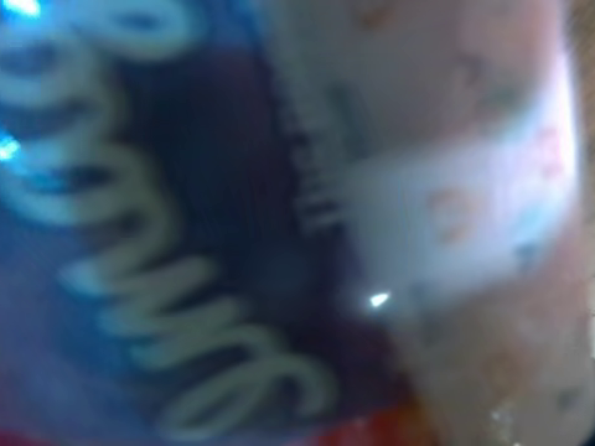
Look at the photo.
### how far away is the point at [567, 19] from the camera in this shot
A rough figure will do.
Roughly 0.07 metres from the viewpoint.

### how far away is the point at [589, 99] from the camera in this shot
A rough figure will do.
Roughly 0.08 metres from the viewpoint.

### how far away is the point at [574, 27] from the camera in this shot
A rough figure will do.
Roughly 0.07 metres from the viewpoint.

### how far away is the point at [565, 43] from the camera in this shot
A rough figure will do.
Roughly 0.07 metres from the viewpoint.

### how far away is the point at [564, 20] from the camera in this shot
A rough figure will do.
Roughly 0.07 metres from the viewpoint.

